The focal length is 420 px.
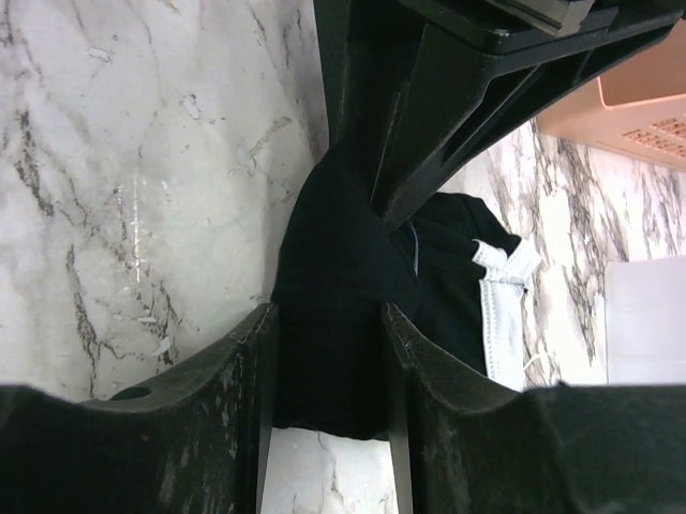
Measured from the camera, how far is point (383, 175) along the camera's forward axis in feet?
0.45

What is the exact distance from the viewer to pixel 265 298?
0.15m

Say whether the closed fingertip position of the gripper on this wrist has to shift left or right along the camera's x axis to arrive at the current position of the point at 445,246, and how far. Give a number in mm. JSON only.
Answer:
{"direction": "right", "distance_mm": 49}

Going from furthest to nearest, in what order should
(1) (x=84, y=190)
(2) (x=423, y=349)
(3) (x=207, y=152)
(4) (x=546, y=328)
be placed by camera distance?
(4) (x=546, y=328) > (3) (x=207, y=152) > (1) (x=84, y=190) > (2) (x=423, y=349)

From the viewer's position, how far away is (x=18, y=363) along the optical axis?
111mm

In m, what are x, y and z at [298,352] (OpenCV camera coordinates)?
(-0.016, 0.030, 0.138)

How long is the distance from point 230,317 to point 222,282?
13 millimetres

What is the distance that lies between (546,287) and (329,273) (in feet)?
0.61

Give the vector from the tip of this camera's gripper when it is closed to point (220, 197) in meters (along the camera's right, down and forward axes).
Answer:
(-0.039, -0.042, 0.001)

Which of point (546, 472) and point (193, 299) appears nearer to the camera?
point (546, 472)

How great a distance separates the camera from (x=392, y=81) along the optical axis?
0.478 ft

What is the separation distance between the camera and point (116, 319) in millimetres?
126

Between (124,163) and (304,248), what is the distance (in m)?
0.06

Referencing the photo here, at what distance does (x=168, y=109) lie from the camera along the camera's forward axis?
14.3cm

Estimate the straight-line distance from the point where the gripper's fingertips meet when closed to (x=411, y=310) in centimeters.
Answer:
3.0

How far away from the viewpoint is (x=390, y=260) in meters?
0.15

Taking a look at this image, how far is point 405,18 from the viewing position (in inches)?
5.19

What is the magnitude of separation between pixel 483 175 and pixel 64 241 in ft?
0.69

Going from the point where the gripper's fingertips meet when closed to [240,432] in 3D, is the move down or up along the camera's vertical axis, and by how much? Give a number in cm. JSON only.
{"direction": "down", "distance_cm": 1.7}

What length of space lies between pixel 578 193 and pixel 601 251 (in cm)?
5.1

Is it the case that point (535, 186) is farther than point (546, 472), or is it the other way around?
point (535, 186)

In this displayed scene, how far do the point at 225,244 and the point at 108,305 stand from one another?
0.137ft

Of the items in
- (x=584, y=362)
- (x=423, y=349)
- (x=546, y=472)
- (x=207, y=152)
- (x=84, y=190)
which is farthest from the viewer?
(x=584, y=362)

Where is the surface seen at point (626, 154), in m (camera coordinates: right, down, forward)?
(0.249, -0.094, 0.370)

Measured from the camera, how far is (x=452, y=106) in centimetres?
10.3

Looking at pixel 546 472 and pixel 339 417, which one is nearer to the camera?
pixel 546 472

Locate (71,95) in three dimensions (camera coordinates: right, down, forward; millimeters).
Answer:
(-84, -50, 126)
